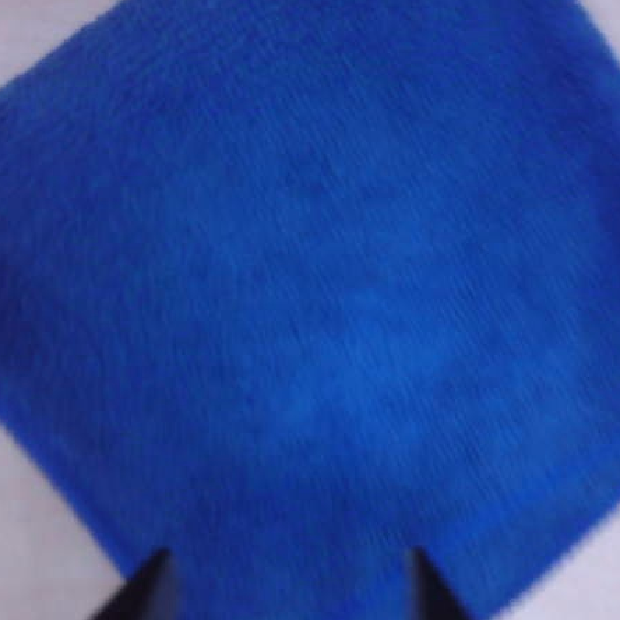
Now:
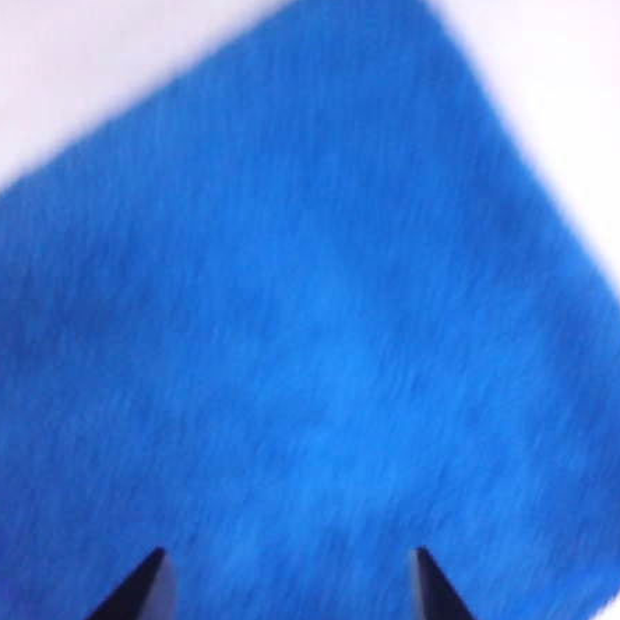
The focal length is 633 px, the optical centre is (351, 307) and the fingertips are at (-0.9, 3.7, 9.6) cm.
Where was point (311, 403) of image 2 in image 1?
[361, 268]
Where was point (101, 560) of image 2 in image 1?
[165, 413]
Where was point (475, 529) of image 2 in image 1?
[525, 394]
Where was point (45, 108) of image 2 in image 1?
out of view
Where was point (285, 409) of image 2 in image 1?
[335, 275]
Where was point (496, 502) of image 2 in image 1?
[546, 367]
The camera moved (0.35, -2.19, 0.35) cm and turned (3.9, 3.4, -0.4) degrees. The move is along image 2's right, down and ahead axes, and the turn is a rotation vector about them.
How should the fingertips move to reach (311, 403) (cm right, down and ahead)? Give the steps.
In image 1: (361, 268)
Lens distortion: small
With the camera's turn undone = (361, 268) rotated by (-3.9, -3.4, 0.4) degrees = (324, 311)
Disparity in y = 311 − 403 = -92 px
Pixels from centre = 311 − 307 = 4 px
Depth = (focal length × move down − pixels from centre × move ahead) ÷ disparity = (633 × (-2.19) − 4 × 0.35) ÷ (-92) = (-1386.27 − 1.4) ÷ (-92) = -1387.67 ÷ (-92) = 15.1 cm
Right of the camera = (x − centre x) × depth ÷ focal length = (311 − 351) × 15.1 ÷ 633 = -1.0 cm
Down from the camera = (y − centre y) × depth ÷ focal length = (403 − 307) × 15.1 ÷ 633 = 2.3 cm
Offset = (right, down, depth) − fingertips = (-1.0, 2.3, 15.1) − (-0.9, 3.7, 9.6) = (-0.1, -1.4, 5.5) cm
Between the fingers? no
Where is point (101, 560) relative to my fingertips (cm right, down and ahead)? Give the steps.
In image 1: (165, 413)
Lens distortion: small
With the camera's turn undone = (165, 413) rotated by (-3.9, -3.4, 0.4) degrees = (120, 459)
Disparity in y = 459 − 560 = -101 px
Pixels from centre = 459 − 307 = 152 px
Depth = (focal length × move down − pixels from centre × move ahead) ÷ disparity = (633 × (-2.19) − 152 × 0.35) ÷ (-101) = (-1386.27 − 53.2) ÷ (-101) = -1439.47 ÷ (-101) = 14.3 cm
Right of the camera = (x − centre x) × depth ÷ focal length = (101 − 351) × 14.3 ÷ 633 = -5.6 cm
Down from the camera = (y − centre y) × depth ÷ focal length = (560 − 307) × 14.3 ÷ 633 = 5.7 cm
Offset = (right, down, depth) − fingertips = (-5.6, 5.7, 14.3) − (-0.9, 3.7, 9.6) = (-4.7, 2.0, 4.7) cm
Between the fingers? no
